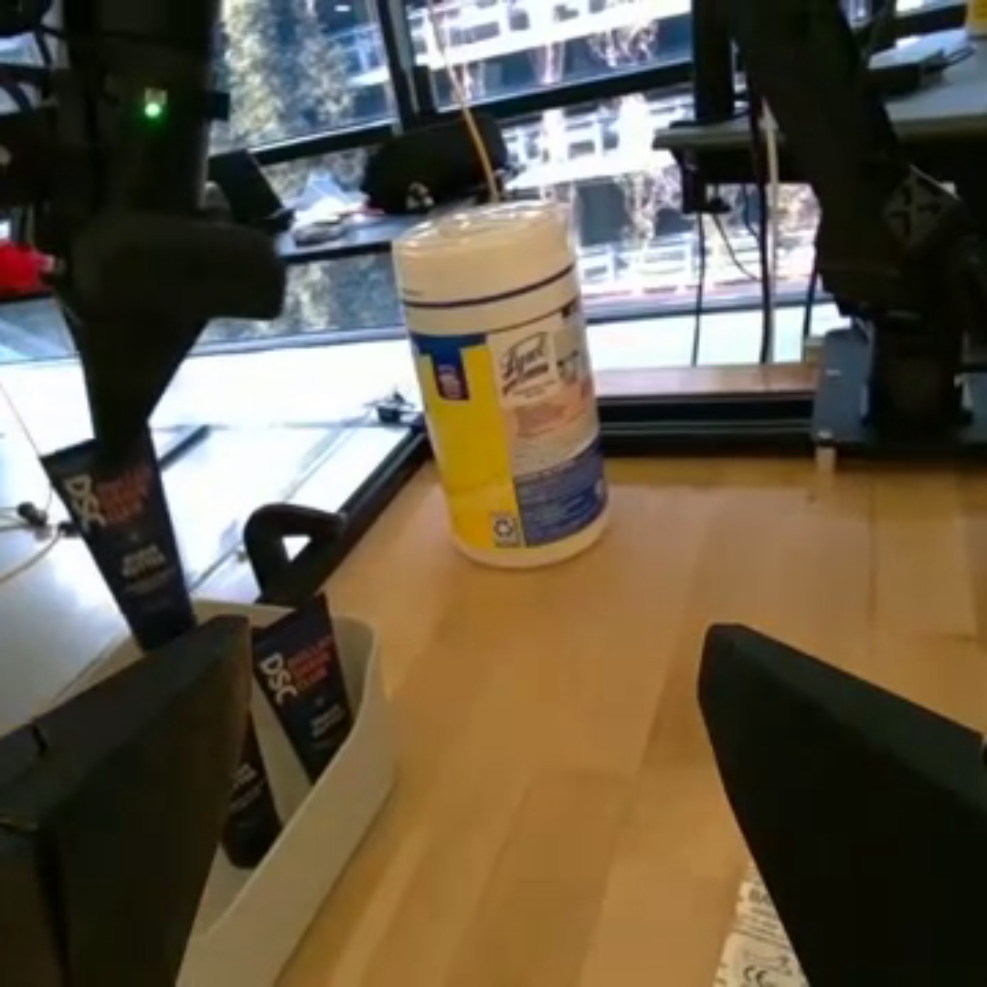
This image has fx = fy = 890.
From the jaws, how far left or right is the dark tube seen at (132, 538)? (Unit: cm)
Left: 12.1 centimeters

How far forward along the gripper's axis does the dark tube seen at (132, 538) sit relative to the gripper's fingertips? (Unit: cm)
25.3 centimeters

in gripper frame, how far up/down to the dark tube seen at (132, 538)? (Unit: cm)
Down: 8.8 centimeters

